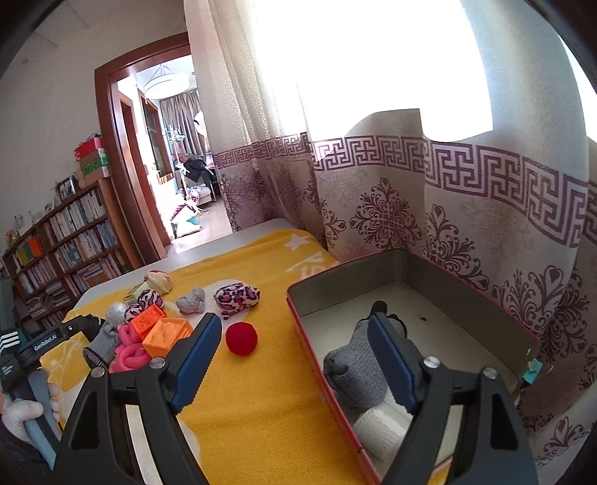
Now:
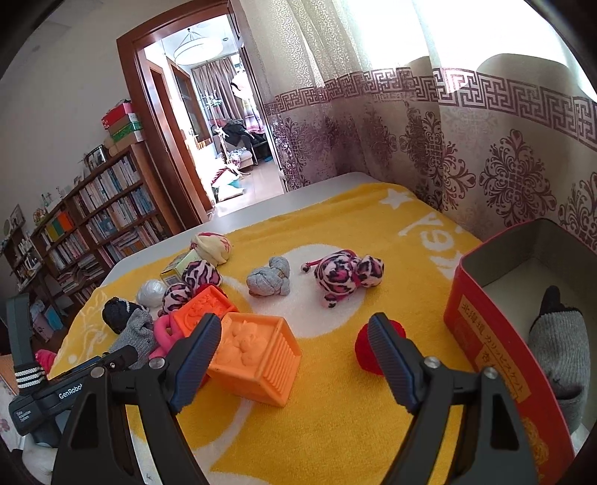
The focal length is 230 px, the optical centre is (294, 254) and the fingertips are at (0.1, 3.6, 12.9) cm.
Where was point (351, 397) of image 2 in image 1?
[224, 369]
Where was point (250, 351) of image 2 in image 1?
[167, 336]
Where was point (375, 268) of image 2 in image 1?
[248, 294]
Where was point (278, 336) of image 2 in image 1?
[182, 328]
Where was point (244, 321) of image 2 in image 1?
[168, 322]
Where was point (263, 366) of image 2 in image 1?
[172, 342]
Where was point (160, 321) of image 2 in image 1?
[122, 328]
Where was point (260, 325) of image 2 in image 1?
[175, 324]
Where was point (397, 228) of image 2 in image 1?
[287, 266]
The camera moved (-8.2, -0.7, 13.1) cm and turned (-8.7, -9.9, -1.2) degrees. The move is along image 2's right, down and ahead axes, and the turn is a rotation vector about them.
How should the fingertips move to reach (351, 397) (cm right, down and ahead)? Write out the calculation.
In image 1: (224, 369)
Lens distortion: too large to triangulate
Depth by eye ≈ 14.0 cm
Right of the camera ≈ 4.2 cm
Down from the camera ≈ 10.4 cm
Offset = (right, down, depth) - fingertips = (4.2, 10.4, 14.0) - (0.1, 3.6, 12.9) = (4.1, 6.8, 1.1) cm
Between the fingers? no
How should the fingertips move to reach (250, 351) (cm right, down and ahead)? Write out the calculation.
In image 1: (167, 336)
Lens distortion: too large to triangulate
Depth by eye ≈ 14.3 cm
Right of the camera ≈ -3.0 cm
Down from the camera ≈ 6.6 cm
Offset = (right, down, depth) - fingertips = (-3.0, 6.6, 14.3) - (0.1, 3.6, 12.9) = (-3.1, 3.0, 1.4) cm
Between the fingers? no
